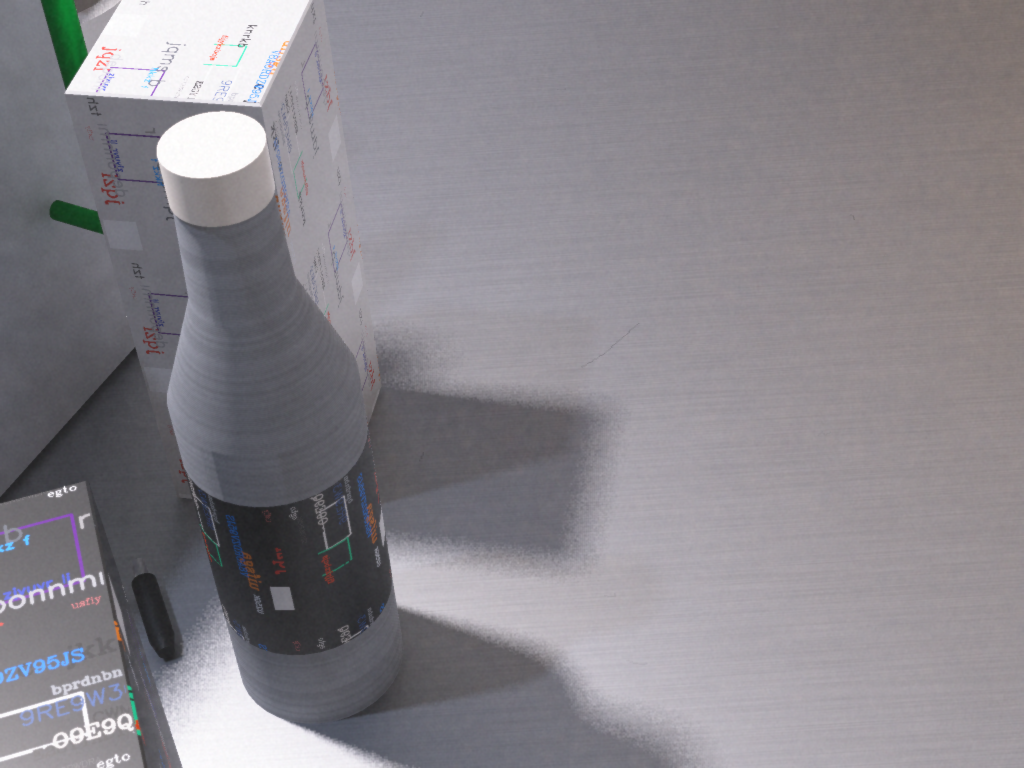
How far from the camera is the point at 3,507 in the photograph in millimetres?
492

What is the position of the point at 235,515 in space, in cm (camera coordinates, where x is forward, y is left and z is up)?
(55.5, 8.6, -4.1)

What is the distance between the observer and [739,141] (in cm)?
85.6

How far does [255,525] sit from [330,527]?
24 millimetres

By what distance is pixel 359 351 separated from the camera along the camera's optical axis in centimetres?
70.8

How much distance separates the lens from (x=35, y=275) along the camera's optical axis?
693 millimetres

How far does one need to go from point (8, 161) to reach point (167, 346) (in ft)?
0.30

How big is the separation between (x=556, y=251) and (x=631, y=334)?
0.07m

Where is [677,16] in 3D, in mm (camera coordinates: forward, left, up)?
(935, -87, 193)

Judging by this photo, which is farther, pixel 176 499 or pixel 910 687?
pixel 176 499

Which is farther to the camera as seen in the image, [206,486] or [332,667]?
[332,667]

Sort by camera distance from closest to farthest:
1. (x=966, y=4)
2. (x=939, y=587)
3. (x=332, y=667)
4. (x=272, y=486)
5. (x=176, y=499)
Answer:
(x=272, y=486), (x=332, y=667), (x=939, y=587), (x=176, y=499), (x=966, y=4)

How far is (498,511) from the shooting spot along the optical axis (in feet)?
2.28

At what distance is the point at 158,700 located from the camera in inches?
21.97

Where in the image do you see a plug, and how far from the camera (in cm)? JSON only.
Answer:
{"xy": [152, 610], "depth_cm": 65.8}

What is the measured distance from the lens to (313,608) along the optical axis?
586 millimetres

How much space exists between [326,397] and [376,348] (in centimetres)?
23.1

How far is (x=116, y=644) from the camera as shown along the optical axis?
45.6cm
